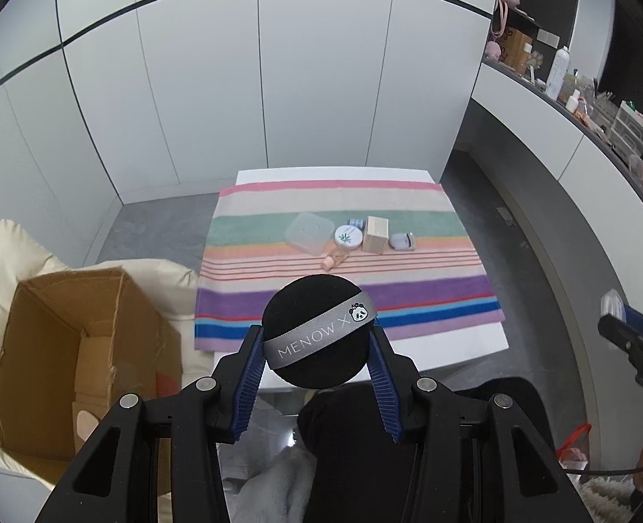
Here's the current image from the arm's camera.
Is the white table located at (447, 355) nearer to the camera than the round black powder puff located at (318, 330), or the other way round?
The round black powder puff is closer.
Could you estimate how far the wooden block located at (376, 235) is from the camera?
About 19.3 inches from the camera.
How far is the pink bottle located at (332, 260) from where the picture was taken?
Depth: 19.1 inches.
